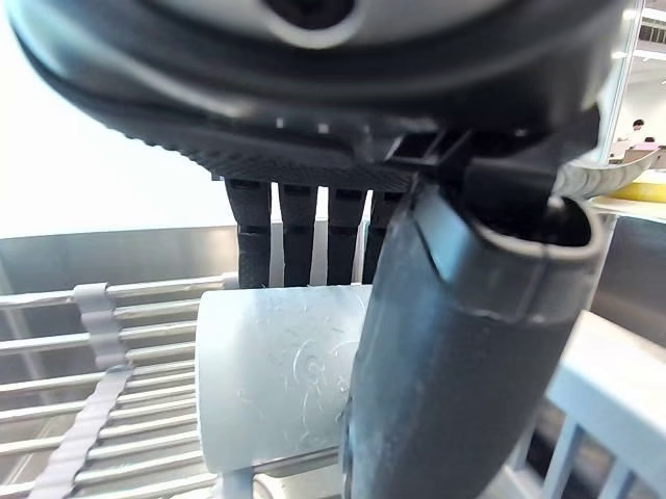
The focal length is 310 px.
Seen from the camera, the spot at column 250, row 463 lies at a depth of 3 in.
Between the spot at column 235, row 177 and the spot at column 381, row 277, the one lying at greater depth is the spot at column 235, row 177.
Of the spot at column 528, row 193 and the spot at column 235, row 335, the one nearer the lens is the spot at column 528, row 193.
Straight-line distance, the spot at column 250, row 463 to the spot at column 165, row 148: 3 in.
